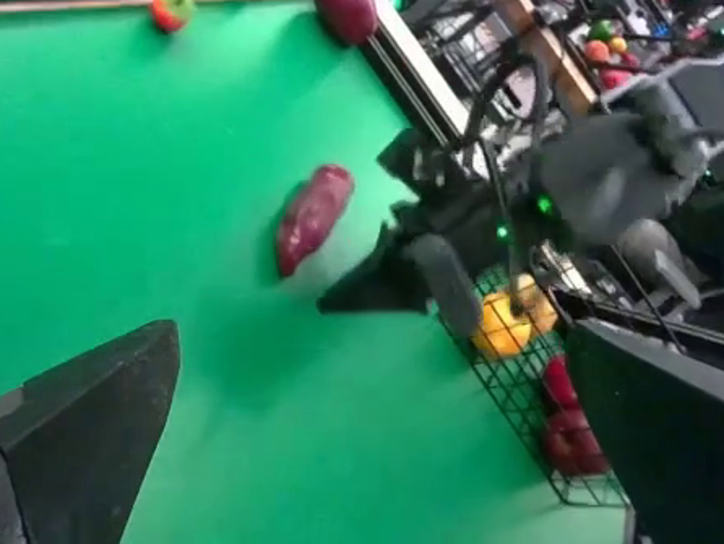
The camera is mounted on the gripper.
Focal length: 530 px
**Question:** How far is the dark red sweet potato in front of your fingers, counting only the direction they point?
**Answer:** Roughly 32.5 centimeters ahead of the tips.

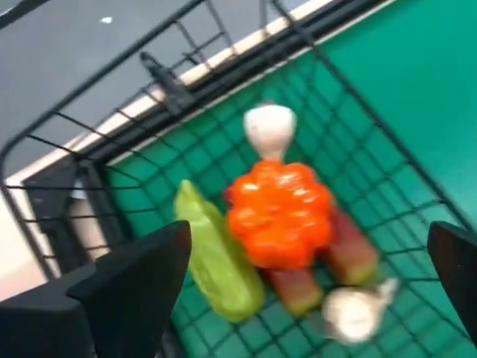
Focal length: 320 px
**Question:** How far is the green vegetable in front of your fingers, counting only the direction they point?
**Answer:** Roughly 13.4 centimeters ahead of the tips.

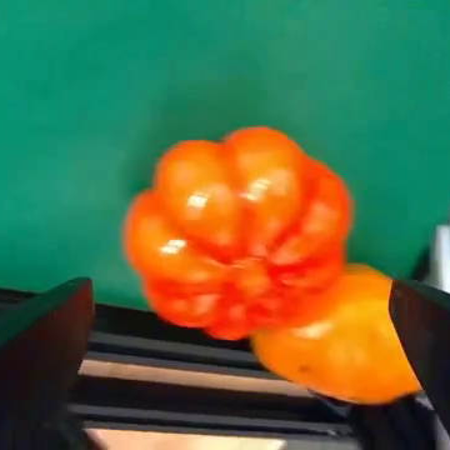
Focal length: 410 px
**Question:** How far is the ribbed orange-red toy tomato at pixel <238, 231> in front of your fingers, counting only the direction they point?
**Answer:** Roughly 3.1 centimeters ahead of the tips.

